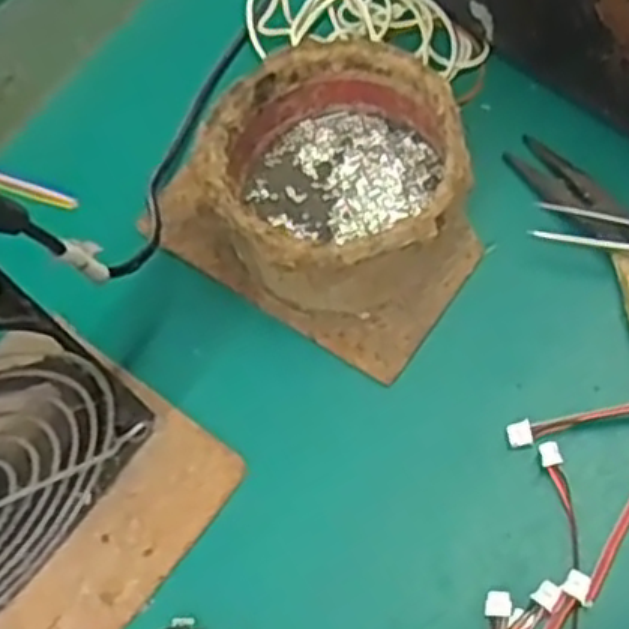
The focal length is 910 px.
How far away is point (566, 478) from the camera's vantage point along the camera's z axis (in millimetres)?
290

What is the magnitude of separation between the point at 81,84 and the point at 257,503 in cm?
17.7

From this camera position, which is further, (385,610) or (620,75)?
(620,75)

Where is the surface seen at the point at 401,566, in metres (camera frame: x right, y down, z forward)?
(0.028, 0.083, 0.290)

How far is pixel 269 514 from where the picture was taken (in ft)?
1.00

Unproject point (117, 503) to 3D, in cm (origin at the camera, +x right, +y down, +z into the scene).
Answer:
(-6.4, 6.3, 30.9)

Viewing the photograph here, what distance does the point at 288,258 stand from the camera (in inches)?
11.58

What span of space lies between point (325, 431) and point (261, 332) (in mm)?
43

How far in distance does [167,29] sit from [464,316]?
0.534 feet

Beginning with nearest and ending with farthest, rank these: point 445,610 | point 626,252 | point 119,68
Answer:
point 445,610 → point 626,252 → point 119,68

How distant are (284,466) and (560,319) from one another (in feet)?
0.36

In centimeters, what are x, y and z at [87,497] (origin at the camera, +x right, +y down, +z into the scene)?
(-7.3, 6.1, 30.9)

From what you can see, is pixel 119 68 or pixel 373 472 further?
pixel 119 68

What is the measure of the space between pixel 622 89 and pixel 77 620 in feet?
0.84

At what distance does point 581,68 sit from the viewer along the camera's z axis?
0.33 metres

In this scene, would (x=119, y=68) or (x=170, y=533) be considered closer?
(x=170, y=533)

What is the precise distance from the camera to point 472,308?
319mm

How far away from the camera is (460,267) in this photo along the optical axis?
12.78 inches

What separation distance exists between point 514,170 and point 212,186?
0.11 m

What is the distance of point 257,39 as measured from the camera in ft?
1.23

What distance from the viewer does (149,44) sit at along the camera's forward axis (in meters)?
0.38

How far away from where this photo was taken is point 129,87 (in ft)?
1.23

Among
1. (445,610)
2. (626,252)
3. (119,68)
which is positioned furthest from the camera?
(119,68)
